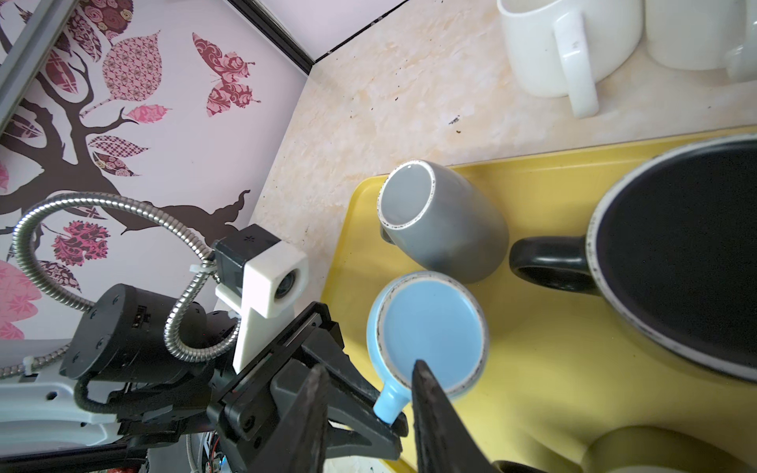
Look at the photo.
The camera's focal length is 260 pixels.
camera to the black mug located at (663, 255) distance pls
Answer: Roughly 0.100 m.
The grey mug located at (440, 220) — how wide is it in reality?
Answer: Roughly 0.067 m.
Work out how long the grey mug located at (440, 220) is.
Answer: Roughly 0.115 m.
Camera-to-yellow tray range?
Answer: Roughly 0.175 m.
